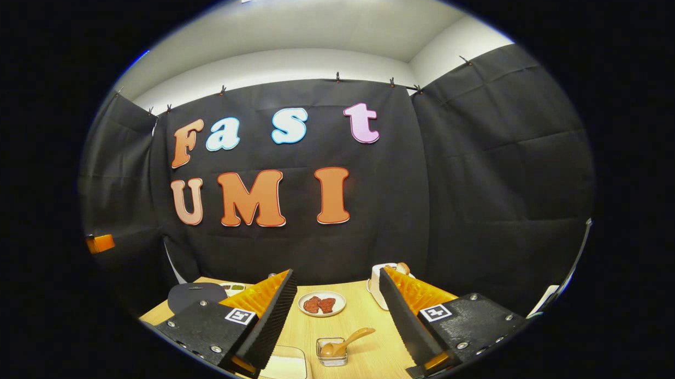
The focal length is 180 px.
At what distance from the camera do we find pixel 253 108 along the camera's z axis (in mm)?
828

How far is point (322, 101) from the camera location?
0.873 metres

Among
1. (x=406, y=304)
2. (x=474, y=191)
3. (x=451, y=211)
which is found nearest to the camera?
(x=406, y=304)

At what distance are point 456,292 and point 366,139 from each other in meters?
1.058

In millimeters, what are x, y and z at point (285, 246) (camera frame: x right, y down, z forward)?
(-260, 325, 809)

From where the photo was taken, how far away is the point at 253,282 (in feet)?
2.559

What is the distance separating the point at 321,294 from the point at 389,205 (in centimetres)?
60.4

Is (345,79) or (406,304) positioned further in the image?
(345,79)

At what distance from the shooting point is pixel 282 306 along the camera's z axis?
0.088 metres

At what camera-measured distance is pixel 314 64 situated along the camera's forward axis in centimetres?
89.0

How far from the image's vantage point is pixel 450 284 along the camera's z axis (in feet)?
2.096

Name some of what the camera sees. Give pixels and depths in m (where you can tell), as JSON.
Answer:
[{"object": "small clear square glass dish", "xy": [331, 352]}, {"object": "white round plate", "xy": [322, 303], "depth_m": 0.574}]

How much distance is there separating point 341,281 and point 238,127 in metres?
1.134

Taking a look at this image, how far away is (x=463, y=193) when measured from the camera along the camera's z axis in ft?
2.261

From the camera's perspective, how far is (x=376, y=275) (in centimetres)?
58.7

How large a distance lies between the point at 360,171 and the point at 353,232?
0.352 meters

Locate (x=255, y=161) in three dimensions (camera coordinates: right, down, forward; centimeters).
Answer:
(-41.7, -16.4, 81.3)

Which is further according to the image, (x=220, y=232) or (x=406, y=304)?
(x=220, y=232)
